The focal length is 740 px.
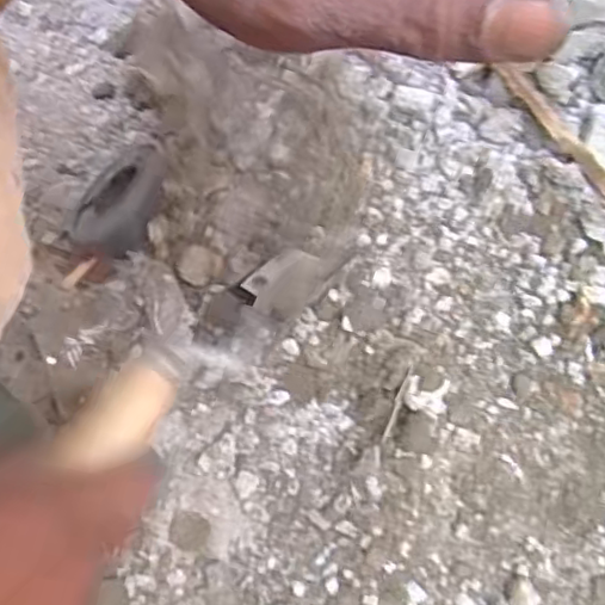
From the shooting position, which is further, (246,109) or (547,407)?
(246,109)

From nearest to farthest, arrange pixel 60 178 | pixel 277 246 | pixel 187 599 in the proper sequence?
pixel 187 599 < pixel 277 246 < pixel 60 178

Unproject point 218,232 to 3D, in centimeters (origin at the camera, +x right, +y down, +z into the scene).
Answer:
(-5.8, -4.9, 51.8)

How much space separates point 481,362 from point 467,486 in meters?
0.081

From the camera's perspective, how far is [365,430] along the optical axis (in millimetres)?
479

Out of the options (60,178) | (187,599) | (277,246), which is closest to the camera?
(187,599)

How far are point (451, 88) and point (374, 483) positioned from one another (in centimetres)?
30.2

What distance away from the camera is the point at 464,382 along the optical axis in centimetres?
48.3

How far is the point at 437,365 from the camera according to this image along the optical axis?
1.586 ft

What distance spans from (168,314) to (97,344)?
4.7 centimetres

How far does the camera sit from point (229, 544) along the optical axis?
46.4 centimetres

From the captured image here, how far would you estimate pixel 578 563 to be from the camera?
1.461 ft

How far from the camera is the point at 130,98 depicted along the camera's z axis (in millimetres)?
573

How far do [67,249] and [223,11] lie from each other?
1.190ft

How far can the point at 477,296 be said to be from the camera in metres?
0.508

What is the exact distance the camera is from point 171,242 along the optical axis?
495 millimetres

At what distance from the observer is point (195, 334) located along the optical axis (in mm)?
493

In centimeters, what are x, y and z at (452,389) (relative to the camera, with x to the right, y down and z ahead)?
(9.7, 5.6, 47.9)

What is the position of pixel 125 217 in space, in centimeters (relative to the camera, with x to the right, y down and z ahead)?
(-11.0, -5.3, 46.5)

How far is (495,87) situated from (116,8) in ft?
1.041

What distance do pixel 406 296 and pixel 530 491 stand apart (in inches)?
5.80

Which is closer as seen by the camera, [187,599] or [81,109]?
[187,599]
